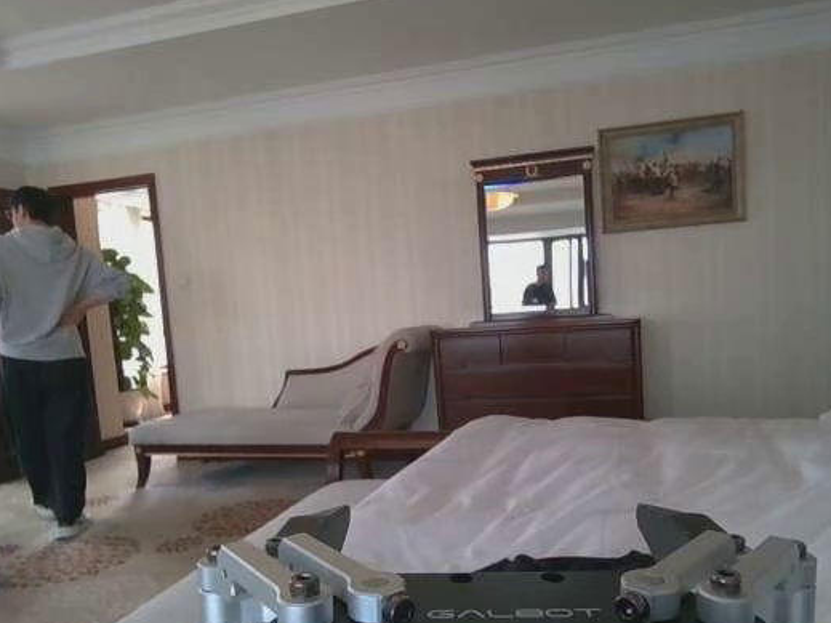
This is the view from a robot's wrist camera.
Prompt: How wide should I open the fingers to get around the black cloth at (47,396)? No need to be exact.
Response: Around 0.3 m across.

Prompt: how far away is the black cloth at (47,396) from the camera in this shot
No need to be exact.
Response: I'd say 3.0 m.

